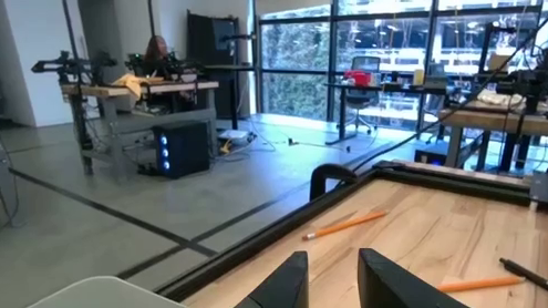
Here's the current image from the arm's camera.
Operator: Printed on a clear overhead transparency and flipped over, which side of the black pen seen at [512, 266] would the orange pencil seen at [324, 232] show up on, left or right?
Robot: right
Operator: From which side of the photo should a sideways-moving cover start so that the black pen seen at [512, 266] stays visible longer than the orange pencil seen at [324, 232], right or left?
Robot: left
